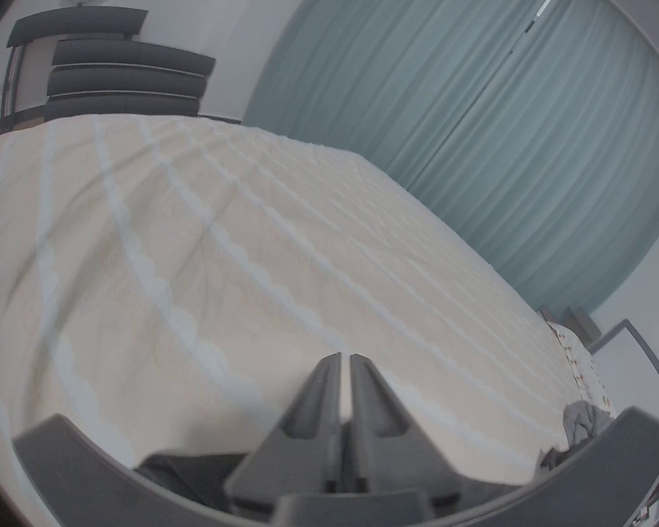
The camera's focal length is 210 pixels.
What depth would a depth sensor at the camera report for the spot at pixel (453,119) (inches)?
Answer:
35.6 inches.
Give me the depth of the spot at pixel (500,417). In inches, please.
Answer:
6.9 inches.
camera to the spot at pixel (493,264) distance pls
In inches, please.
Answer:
42.5 inches.
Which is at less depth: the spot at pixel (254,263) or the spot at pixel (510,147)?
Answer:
The spot at pixel (254,263).
